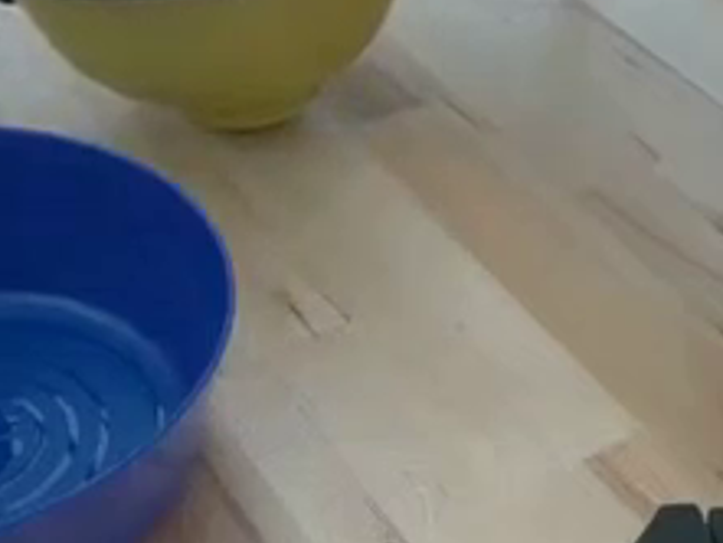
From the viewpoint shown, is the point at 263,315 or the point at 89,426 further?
the point at 263,315

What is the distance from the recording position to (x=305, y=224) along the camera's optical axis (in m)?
0.33

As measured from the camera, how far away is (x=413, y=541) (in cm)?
24.1

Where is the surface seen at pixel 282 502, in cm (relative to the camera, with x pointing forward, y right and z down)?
(25.0, -1.7, 5.3)

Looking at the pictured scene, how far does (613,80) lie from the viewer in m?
0.39

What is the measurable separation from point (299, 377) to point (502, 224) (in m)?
0.09

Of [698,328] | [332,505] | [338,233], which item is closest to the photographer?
[332,505]

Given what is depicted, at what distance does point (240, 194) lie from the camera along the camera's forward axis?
0.34 meters

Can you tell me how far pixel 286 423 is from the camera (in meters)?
0.27

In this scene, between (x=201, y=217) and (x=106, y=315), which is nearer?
(x=201, y=217)

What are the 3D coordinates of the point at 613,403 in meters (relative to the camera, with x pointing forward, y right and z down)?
(0.271, 0.066, 0.034)

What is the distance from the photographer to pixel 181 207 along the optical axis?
0.26m

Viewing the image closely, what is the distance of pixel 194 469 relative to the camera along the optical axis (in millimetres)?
258

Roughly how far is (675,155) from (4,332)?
21.2 cm

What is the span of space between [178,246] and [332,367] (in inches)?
1.95

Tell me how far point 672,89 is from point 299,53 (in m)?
0.15

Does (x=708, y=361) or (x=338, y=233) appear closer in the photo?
(x=708, y=361)

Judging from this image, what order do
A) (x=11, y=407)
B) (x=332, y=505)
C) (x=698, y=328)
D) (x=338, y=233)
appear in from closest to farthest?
(x=332, y=505) → (x=11, y=407) → (x=698, y=328) → (x=338, y=233)

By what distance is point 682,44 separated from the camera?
0.41m

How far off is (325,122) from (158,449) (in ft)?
0.59

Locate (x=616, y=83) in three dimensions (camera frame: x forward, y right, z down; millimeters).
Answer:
(389, 94, -70)

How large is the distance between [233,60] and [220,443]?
107 mm

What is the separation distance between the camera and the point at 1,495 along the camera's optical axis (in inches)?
9.87
